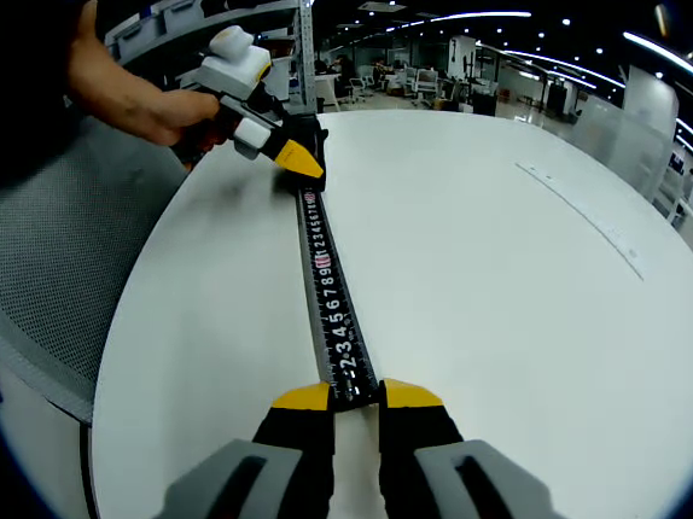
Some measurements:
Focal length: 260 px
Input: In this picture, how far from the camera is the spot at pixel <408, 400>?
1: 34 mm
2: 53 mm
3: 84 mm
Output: 3
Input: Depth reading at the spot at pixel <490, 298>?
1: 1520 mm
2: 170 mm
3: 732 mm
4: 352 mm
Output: 2
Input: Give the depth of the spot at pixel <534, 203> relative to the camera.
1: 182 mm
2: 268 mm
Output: 2
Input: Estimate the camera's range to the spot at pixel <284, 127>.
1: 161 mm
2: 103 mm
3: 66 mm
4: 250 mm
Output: 4
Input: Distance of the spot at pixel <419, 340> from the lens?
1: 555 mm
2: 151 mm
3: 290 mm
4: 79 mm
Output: 2
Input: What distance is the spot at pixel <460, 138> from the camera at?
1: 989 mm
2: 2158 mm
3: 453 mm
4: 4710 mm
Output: 3
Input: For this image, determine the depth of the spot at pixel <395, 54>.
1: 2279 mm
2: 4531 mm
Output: 2
